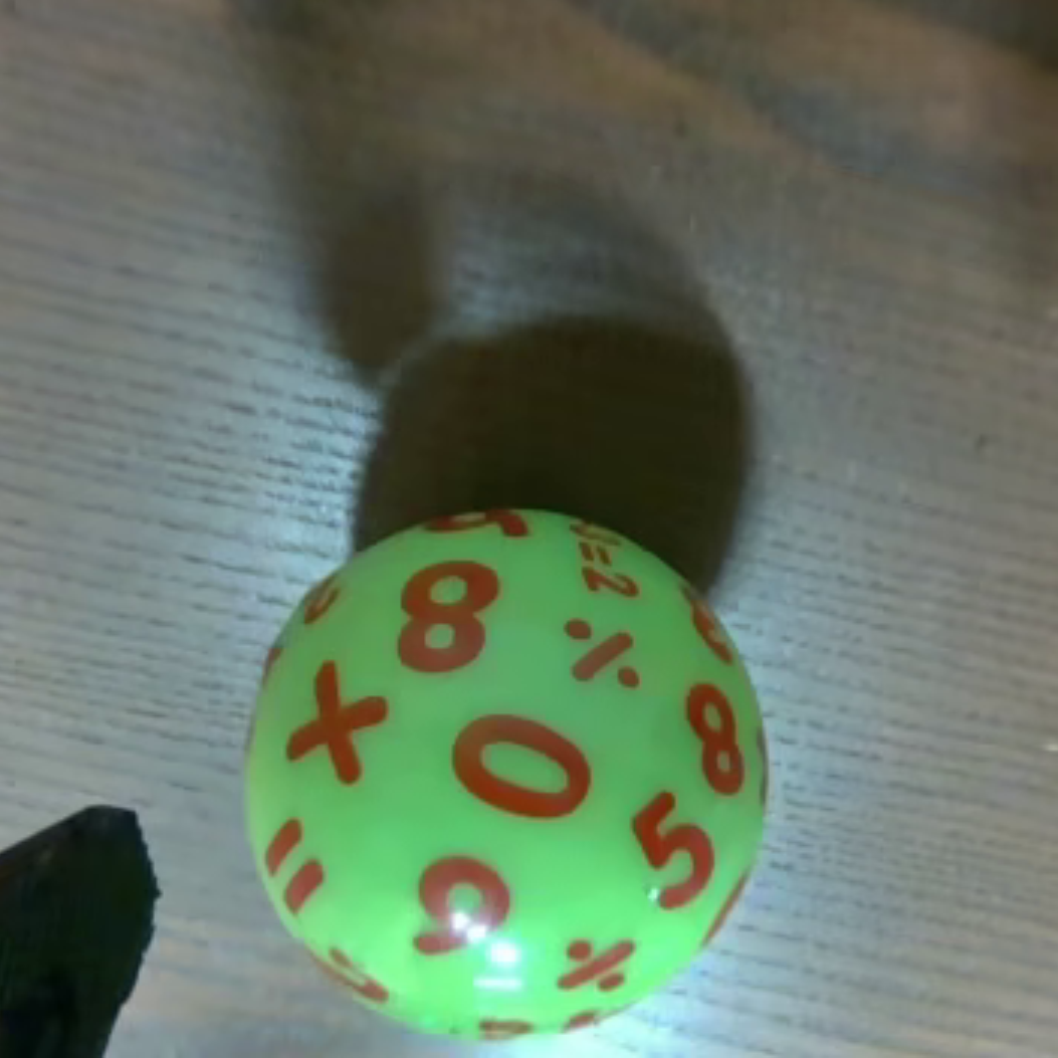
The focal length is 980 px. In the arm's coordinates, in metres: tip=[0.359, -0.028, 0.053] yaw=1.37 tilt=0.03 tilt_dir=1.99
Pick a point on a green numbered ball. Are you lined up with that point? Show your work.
Green numbered ball: pixel (510, 752)
Spot straight below the gripper: (591, 842)
Gap right in the image ~ -0.009 m
Gap up in the image ~ 0.008 m
Image right, in the arm's axes = (cos(yaw), sin(yaw)) = (cos(1.37), sin(1.37)) = (0.199, 0.980)
Image up, in the arm's axes = (-sin(yaw), cos(yaw)) = (-0.980, 0.199)
Move = gap right * image right + gap up * image up = -0.009 * (0.199, 0.980) + 0.008 * (-0.980, 0.199) = (-0.010, -0.007) m
Goal = tip + move = (0.359, -0.028) + (-0.010, -0.007) = (0.349, -0.035) m
Length of the move = sqrt((-0.010)**2 + (-0.007)**2) = 0.012 m
Lined up (within 0.02 m)? 0.012 < 0.02, so yes
